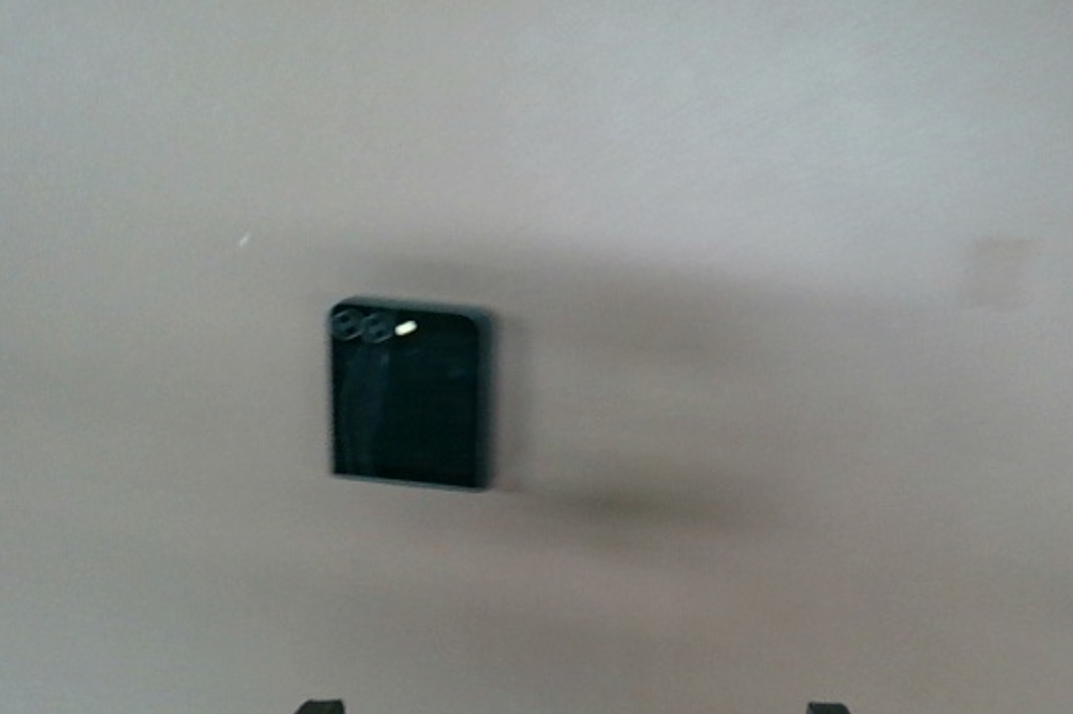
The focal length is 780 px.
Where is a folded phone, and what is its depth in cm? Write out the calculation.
Location: (414, 394)
Opposite edges: (412, 303), (412, 482)
Apparent size = 482 - 303 = 179 px
True size ≈ 8.1 cm
Depth = focal length × true size / apparent size = 780 × 8.1 / 179 = 35.3 cm
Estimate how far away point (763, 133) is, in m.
0.311
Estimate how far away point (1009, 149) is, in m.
0.305
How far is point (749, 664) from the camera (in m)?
0.381
